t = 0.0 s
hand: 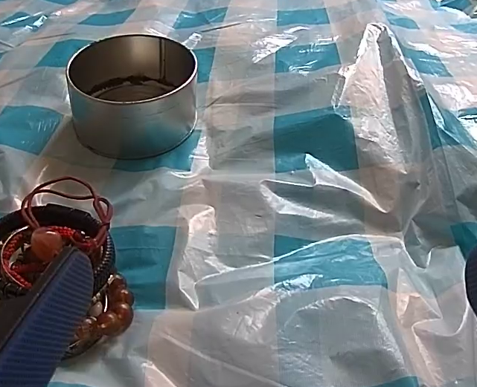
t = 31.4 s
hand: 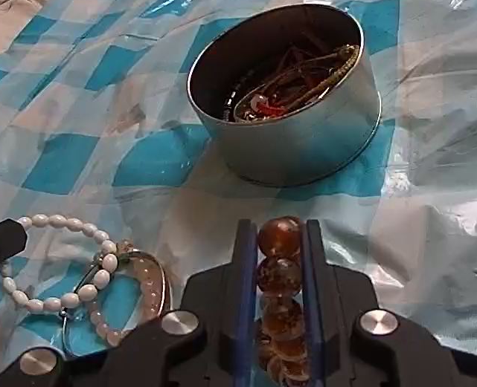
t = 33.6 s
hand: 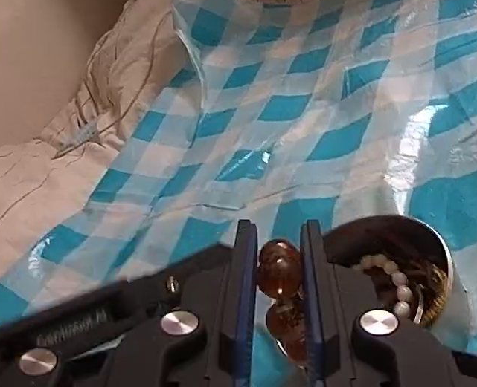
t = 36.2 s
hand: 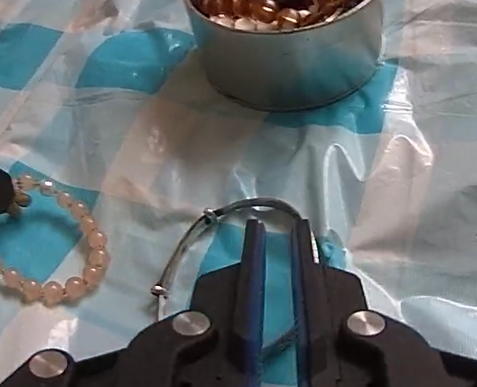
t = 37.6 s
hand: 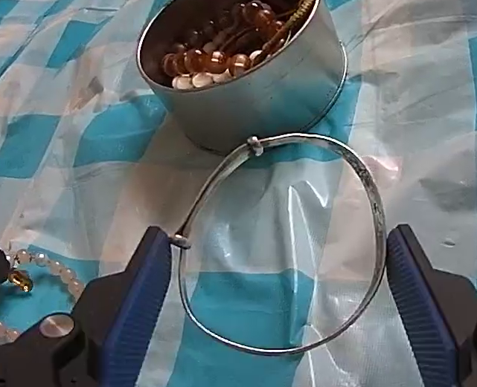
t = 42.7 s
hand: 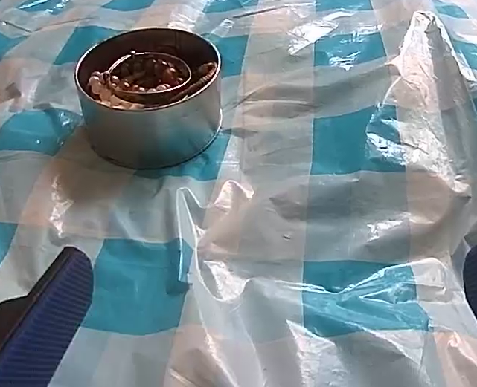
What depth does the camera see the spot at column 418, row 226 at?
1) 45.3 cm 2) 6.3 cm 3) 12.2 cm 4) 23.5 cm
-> 4
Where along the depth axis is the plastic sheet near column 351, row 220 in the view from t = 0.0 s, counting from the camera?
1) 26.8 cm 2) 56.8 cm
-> 1
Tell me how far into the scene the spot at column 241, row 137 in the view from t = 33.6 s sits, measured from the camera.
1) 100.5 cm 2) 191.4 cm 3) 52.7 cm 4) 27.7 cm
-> 3
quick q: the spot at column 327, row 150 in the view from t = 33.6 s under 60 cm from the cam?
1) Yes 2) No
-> 1
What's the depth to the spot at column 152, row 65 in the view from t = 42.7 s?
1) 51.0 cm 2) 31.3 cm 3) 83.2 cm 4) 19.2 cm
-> 2
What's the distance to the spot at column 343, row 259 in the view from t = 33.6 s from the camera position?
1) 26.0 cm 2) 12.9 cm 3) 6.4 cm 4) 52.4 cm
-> 1
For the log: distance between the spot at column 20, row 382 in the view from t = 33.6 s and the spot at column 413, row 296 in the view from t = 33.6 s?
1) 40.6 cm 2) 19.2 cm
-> 2
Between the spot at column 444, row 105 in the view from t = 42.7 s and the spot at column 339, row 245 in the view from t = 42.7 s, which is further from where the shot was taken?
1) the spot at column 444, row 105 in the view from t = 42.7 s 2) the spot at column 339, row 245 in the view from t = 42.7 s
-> 1
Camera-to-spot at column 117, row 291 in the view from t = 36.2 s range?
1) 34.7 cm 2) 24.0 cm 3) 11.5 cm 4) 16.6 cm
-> 4
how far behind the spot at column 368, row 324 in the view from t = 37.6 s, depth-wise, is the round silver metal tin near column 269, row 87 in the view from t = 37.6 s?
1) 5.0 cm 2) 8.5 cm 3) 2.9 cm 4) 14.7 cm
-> 1
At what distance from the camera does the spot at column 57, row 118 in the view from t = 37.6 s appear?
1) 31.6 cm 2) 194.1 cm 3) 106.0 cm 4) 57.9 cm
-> 1
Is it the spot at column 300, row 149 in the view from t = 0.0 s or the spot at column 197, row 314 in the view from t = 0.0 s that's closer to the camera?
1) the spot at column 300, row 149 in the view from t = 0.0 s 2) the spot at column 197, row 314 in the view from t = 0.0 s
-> 2
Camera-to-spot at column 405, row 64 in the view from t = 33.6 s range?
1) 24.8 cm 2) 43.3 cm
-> 2
